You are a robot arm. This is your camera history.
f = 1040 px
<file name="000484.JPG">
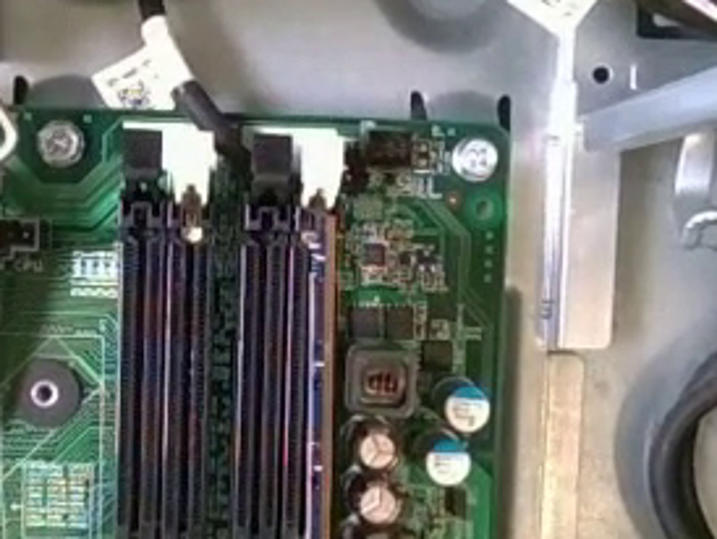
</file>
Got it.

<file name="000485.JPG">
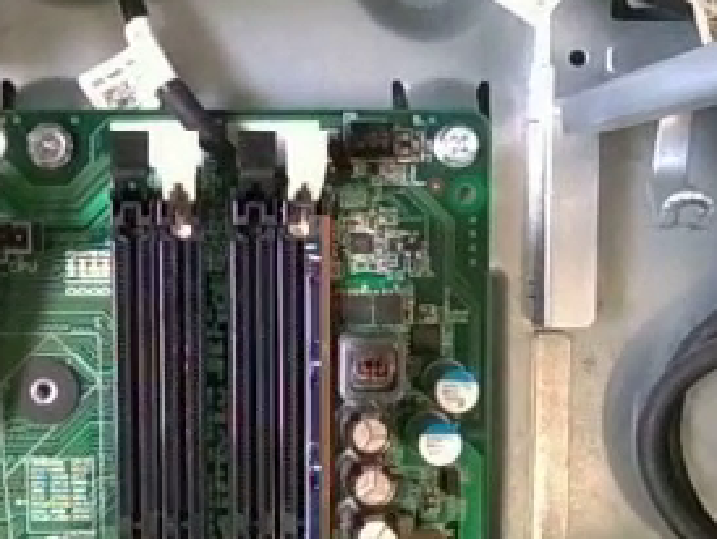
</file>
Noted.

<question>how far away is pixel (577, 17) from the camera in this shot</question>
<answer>0.196 meters</answer>
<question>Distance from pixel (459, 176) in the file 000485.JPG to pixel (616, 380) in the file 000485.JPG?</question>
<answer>0.054 meters</answer>
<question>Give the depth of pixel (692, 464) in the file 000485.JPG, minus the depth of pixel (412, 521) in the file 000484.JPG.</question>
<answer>0.033 meters</answer>
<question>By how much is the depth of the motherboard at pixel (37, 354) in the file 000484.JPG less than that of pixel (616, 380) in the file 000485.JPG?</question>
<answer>0.035 meters</answer>
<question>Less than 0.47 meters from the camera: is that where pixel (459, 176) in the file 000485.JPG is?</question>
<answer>yes</answer>
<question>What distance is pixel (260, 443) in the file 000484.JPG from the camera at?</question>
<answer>0.171 meters</answer>
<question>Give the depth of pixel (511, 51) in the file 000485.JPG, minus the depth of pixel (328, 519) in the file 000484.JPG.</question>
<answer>0.029 meters</answer>
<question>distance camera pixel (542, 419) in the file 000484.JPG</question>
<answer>0.200 meters</answer>
